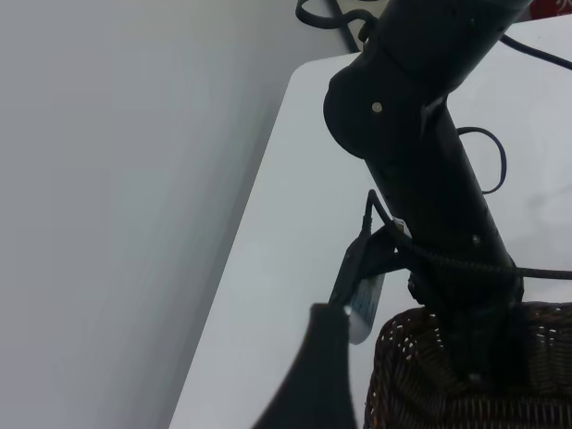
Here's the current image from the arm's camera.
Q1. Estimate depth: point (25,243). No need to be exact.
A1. 61 centimeters.

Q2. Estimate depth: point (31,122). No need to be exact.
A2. 61 centimeters.

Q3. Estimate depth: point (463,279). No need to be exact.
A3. 41 centimeters.

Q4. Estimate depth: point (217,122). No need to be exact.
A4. 87 centimeters.

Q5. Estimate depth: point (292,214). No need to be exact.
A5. 75 centimeters.

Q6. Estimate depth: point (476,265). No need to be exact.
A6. 40 centimeters.

